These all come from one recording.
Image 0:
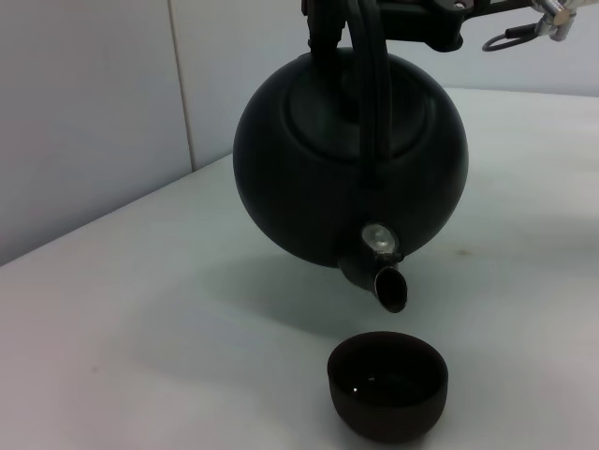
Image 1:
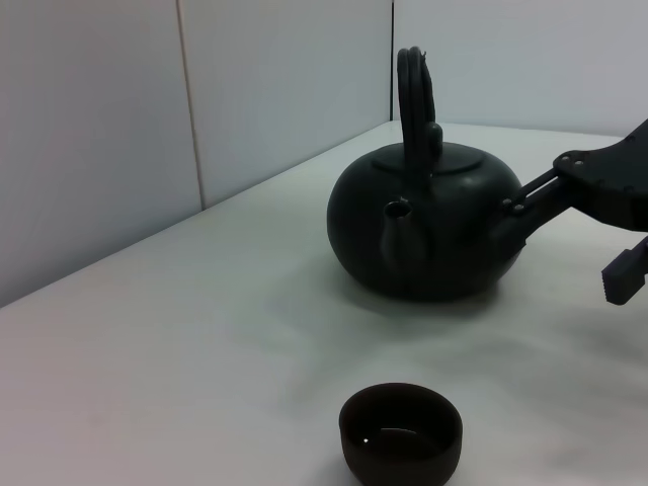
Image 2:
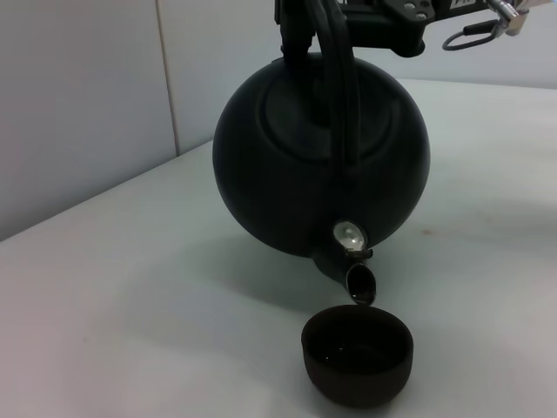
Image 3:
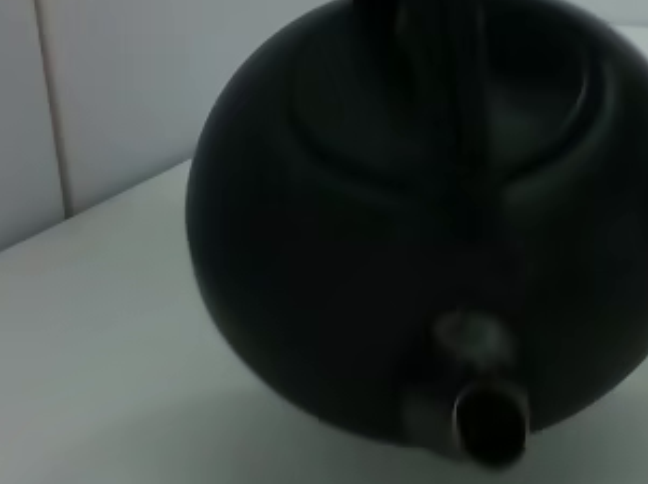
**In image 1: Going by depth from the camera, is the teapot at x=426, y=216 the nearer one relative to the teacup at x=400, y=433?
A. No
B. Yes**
A. No

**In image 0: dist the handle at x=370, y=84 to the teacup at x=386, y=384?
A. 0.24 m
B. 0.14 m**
B. 0.14 m

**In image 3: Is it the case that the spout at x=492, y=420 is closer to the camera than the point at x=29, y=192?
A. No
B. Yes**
B. Yes

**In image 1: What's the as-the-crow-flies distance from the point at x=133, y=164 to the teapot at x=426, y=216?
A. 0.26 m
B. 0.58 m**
A. 0.26 m

